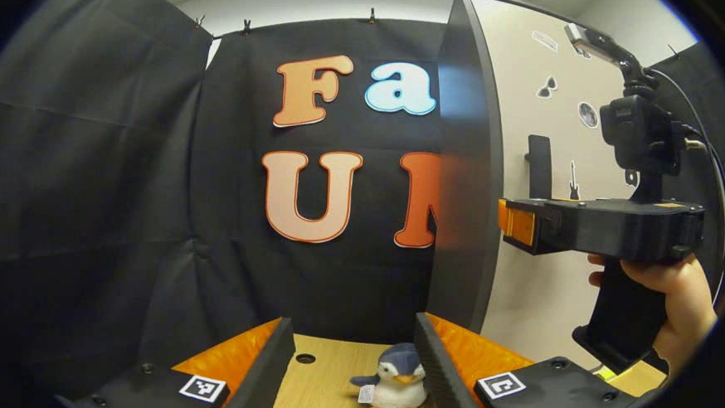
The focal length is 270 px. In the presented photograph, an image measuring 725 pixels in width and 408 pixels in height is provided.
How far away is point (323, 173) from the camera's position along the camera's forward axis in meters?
0.77

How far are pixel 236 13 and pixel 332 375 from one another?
1.62 meters

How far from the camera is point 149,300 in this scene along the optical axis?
52.7 cm

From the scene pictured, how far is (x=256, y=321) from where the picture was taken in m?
0.83

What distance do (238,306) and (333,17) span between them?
1327 mm

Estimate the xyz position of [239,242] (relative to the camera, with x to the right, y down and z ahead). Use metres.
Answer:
(-0.410, 0.148, 0.810)

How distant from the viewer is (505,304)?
0.28 meters

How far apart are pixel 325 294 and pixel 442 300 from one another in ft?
1.33

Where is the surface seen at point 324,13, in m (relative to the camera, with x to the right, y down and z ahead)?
(-0.146, -0.901, 0.828)

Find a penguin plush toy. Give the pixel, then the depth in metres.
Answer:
(395, 392), 0.383 metres

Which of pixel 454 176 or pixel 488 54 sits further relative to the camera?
pixel 454 176

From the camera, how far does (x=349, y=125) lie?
780mm

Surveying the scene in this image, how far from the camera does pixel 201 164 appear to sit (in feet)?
2.51

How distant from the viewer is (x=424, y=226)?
2.338 feet

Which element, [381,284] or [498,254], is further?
[381,284]

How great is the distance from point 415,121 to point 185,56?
878mm

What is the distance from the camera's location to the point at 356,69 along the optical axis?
2.611ft

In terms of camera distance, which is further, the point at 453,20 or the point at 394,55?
the point at 394,55
